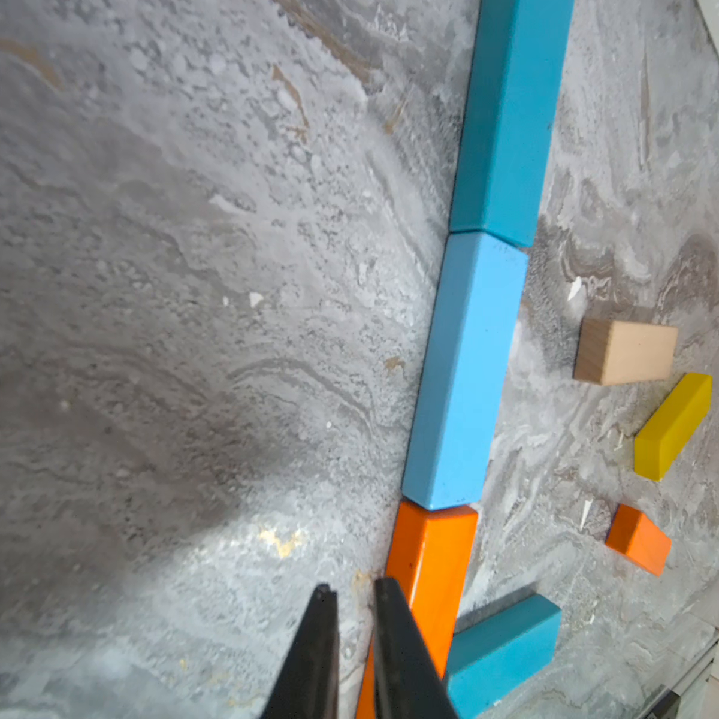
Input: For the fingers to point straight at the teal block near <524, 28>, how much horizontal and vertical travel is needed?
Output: Jog 50mm right and 119mm up.
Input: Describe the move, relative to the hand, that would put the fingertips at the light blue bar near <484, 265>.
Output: I'd say 41mm right, 57mm up and 66mm forward.
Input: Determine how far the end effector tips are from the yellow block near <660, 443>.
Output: It measures 253mm.
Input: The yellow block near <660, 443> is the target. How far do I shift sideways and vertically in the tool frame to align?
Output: Move the gripper 195mm right and 68mm down.
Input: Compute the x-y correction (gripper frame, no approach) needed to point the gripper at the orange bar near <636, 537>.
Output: The gripper should go 183mm right and 122mm down.
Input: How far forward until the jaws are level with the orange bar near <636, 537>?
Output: About 124mm along the axis.
